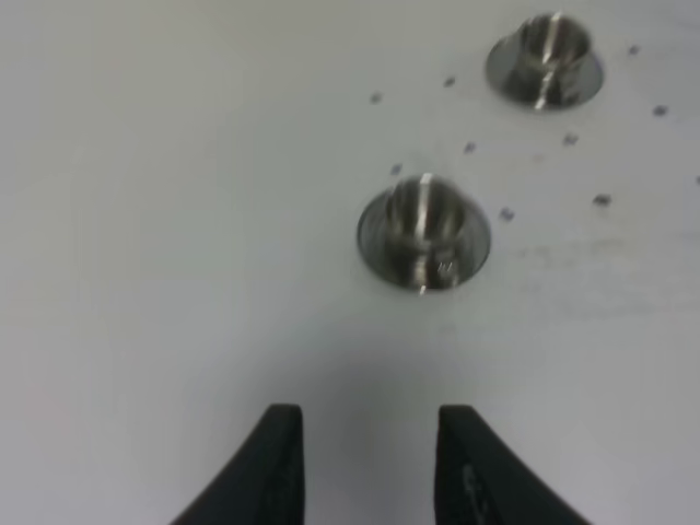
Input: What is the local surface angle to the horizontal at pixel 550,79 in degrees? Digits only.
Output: 45
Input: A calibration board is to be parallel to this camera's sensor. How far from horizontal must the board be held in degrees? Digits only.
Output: 32
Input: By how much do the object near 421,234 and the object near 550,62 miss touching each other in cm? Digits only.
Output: 12.2
